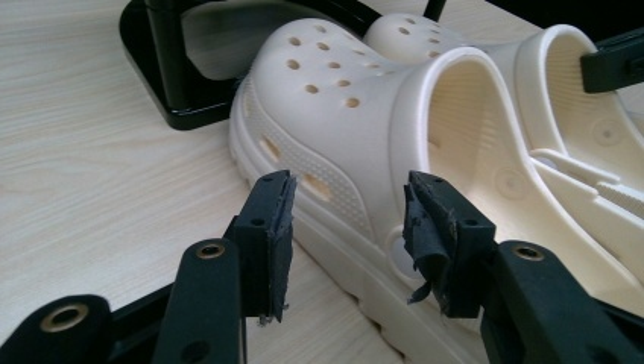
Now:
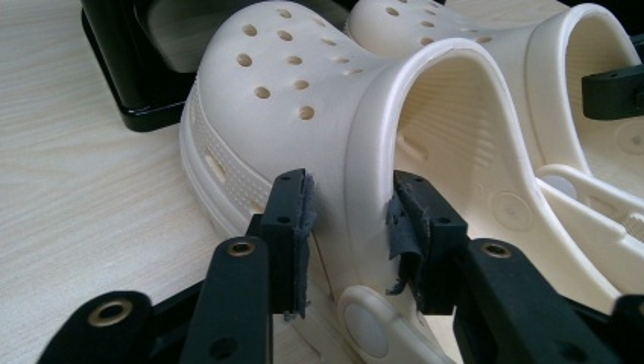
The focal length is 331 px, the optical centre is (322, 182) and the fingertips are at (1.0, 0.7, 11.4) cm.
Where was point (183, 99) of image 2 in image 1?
[224, 100]
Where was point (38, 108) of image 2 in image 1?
[90, 110]
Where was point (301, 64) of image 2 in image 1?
[340, 68]
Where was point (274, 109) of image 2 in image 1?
[323, 101]
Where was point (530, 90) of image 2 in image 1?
[519, 90]
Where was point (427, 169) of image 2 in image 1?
[439, 155]
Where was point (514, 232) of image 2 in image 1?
[512, 201]
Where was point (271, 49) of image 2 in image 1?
[313, 56]
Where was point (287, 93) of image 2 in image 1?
[333, 89]
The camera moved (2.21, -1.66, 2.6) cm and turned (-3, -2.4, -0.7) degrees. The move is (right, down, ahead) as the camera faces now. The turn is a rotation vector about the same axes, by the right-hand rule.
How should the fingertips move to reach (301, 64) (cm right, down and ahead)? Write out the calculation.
Same point in image 1: (340, 68)
Lens distortion: small
Corrected for the turn = (340, 68) rotated by (3, 2.4, 0.7) degrees = (356, 48)
Disparity in x = 356 - 301 = 55 px
Pixels from centre = 356 - 322 = 34 px
Depth = (focal length * move right - pixels from centre * move ahead) / disparity = (331 * 2.21 - 34 * 2.6) / 55 = (731.51 - 88.4) / 55 = 643.11 / 55 = 11.7 cm
Right of the camera = (x - centre x) * depth / focal length = (301 - 322) * 11.7 / 331 = -0.7 cm
Down from the camera = (y - centre y) * depth / focal length = (64 - 182) * 11.7 / 331 = -4.2 cm
From the fingertips = (right, down, depth) - fingertips = (-0.7, -4.2, 11.7) - (1.0, 0.7, 11.4) = (-1.7, -4.9, 0.3) cm
Would closing now pinch that exact spot? no
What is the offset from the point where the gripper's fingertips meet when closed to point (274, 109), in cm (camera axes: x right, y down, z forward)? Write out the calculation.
Same point in image 1: (323, 101)
Lens distortion: small
Corrected for the turn = (323, 101) rotated by (3, 2.4, 0.7) degrees = (338, 82)
Disparity in x = 338 - 274 = 64 px
Pixels from centre = 338 - 322 = 16 px
Depth = (focal length * move right - pixels from centre * move ahead) / disparity = (331 * 2.21 - 16 * 2.6) / 64 = (731.51 - 41.6) / 64 = 689.91 / 64 = 10.8 cm
Right of the camera = (x - centre x) * depth / focal length = (274 - 322) * 10.8 / 331 = -1.6 cm
Down from the camera = (y - centre y) * depth / focal length = (109 - 182) * 10.8 / 331 = -2.4 cm
From the fingertips = (right, down, depth) - fingertips = (-1.6, -2.4, 10.8) - (1.0, 0.7, 11.4) = (-2.6, -3.1, -0.6) cm
Would closing now pinch that exact spot? no
